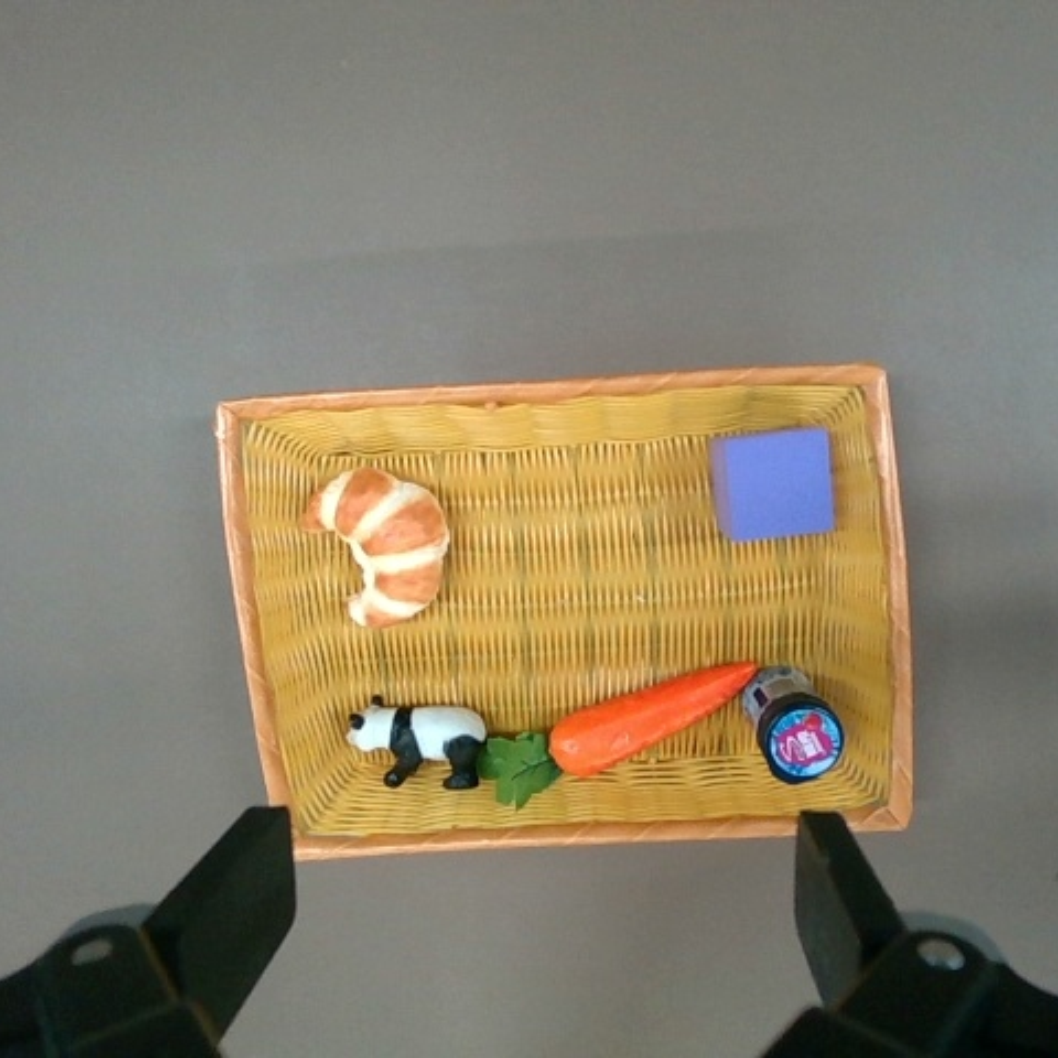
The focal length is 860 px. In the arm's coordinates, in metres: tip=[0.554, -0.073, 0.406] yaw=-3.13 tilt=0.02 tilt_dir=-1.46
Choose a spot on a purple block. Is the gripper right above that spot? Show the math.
Purple block: at (774, 490)
Where the gripper would land: (584, 588)
Offset right in the image ≈ 0.114 m
Offset up in the image ≈ 0.063 m
Image right, in the arm's axes = (cos(yaw), sin(yaw)) = (cos(-3.13), sin(-3.13)) = (-1.000, -0.012)
Image up, in the arm's axes = (-sin(yaw), cos(yaw)) = (0.012, -1.000)
Move = offset right · image right + offset up · image up = 0.114 · (-1.000, -0.012) + 0.063 · (0.012, -1.000) = (-0.113, -0.064) m
Target = tip + move = (0.554, -0.073) + (-0.113, -0.064) = (0.441, -0.137) m
Length of the move = √((-0.113)² + (-0.064)²) = 0.130 m
Lined up (within 0.02 m)? 0.130 ≥ 0.02, so no
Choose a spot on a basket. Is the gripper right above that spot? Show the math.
Basket: at (598, 585)
Where the gripper would land: (584, 588)
Offset right in the image ≈ 0.009 m
Offset up in the image ≈ 0.002 m
Image right, in the arm's axes = (cos(yaw), sin(yaw)) = (cos(-3.13), sin(-3.13)) = (-1.000, -0.012)
Image up, in the arm's axes = (-sin(yaw), cos(yaw)) = (0.012, -1.000)
Move = offset right · image right + offset up · image up = 0.009 · (-1.000, -0.012) + 0.002 · (0.012, -1.000) = (-0.009, -0.002) m
Target = tip + move = (0.554, -0.073) + (-0.009, -0.002) = (0.545, -0.075) m
Length of the move = √((-0.009)² + (-0.002)²) = 0.009 m
Lined up (within 0.02 m)? 0.009 < 0.02, so yes
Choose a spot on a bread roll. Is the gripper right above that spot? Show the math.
Bread roll: at (393, 523)
Where the gripper would land: (584, 588)
Offset right in the image ≈ -0.113 m
Offset up in the image ≈ 0.048 m
Image right, in the arm's axes = (cos(yaw), sin(yaw)) = (cos(-3.13), sin(-3.13)) = (-1.000, -0.012)
Image up, in the arm's axes = (-sin(yaw), cos(yaw)) = (0.012, -1.000)
Move = offset right · image right + offset up · image up = -0.113 · (-1.000, -0.012) + 0.048 · (0.012, -1.000) = (0.114, -0.047) m
Target = tip + move = (0.554, -0.073) + (0.114, -0.047) = (0.668, -0.120) m
Length of the move = √(0.114² + (-0.047)²) = 0.123 m
Lined up (within 0.02 m)? 0.123 ≥ 0.02, so no
